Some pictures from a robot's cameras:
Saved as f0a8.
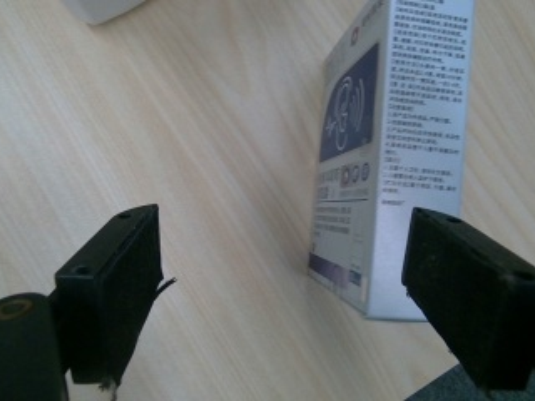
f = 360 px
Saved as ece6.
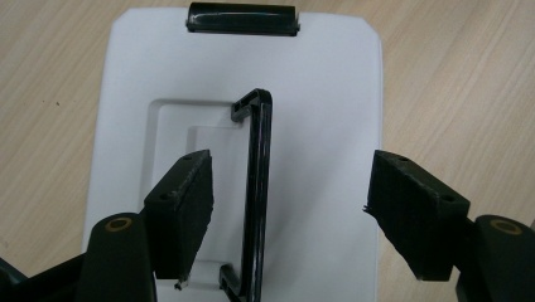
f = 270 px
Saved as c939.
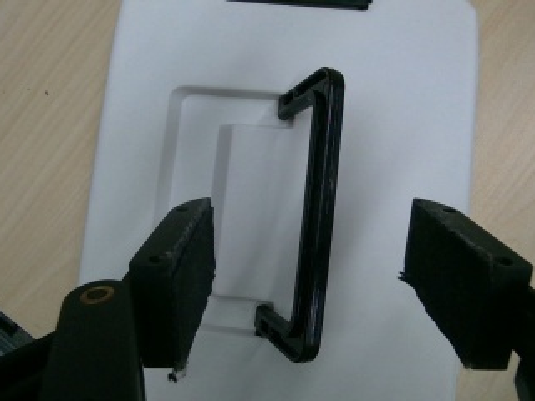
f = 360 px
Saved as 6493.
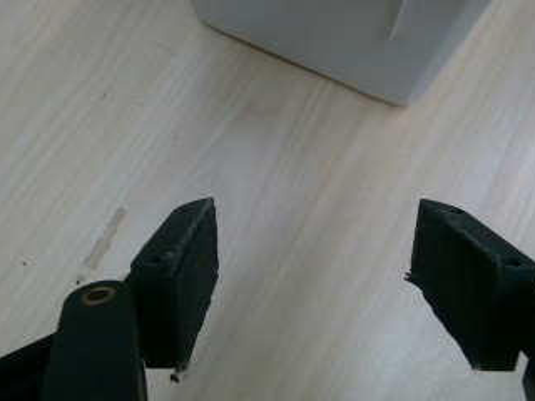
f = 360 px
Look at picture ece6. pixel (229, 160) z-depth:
0.166 meters
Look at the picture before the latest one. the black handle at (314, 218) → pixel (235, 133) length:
0.068 meters
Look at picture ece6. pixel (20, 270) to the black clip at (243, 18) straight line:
0.227 meters
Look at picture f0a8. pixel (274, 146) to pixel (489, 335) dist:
0.169 meters
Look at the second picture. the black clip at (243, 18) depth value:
0.168 meters
